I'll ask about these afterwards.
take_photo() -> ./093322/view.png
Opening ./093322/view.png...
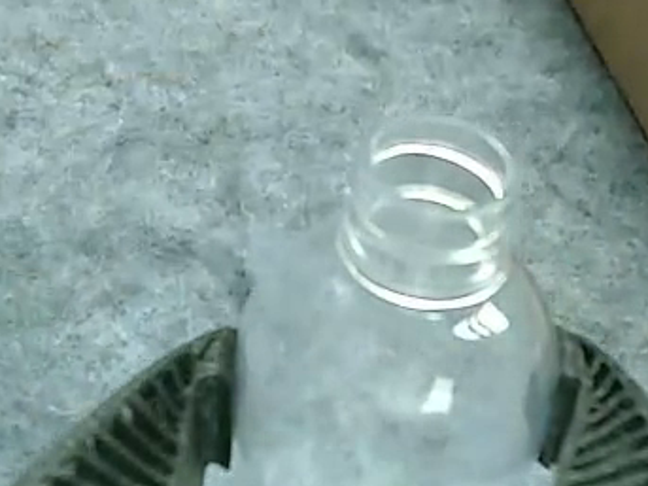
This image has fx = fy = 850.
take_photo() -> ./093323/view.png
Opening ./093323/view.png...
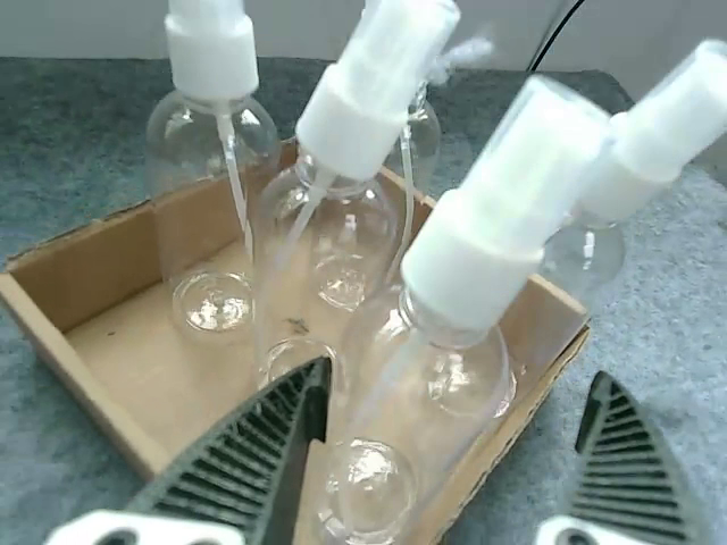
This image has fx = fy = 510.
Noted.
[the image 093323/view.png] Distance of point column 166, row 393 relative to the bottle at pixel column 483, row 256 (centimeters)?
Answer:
It comes to 14.8 centimeters.
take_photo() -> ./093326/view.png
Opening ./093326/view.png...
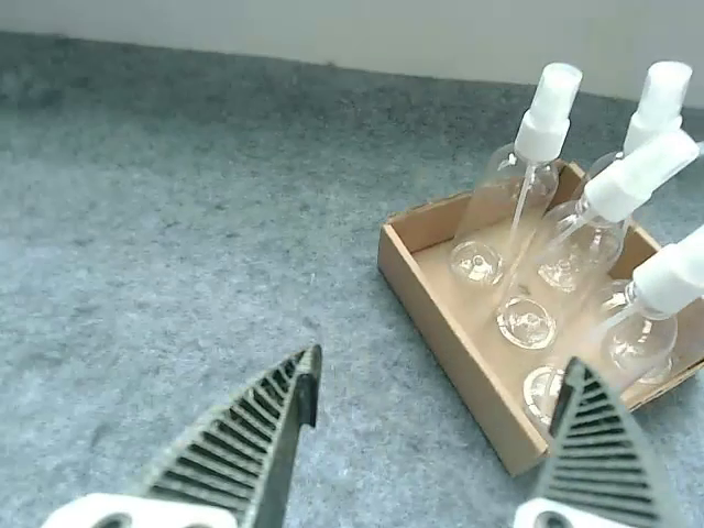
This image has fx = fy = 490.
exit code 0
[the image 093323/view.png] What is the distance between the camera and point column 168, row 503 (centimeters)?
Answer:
About 7.9 centimeters.
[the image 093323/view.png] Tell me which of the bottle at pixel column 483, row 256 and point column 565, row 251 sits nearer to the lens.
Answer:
the bottle at pixel column 483, row 256
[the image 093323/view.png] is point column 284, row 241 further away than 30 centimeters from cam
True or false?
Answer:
false
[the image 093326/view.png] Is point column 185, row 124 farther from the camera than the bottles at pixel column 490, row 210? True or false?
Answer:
true
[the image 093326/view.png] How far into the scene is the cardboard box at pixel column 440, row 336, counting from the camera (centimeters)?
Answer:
The cardboard box at pixel column 440, row 336 sits about 27.8 centimeters away.
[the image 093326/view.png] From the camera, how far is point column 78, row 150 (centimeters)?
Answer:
About 37.3 centimeters.
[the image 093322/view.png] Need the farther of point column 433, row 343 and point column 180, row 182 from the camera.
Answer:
Point column 180, row 182 is the more distant one.
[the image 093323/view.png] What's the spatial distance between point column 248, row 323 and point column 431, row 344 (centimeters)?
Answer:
13.3 centimeters
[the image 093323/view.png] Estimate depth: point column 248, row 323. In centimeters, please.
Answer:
21.8 centimeters, roughly.
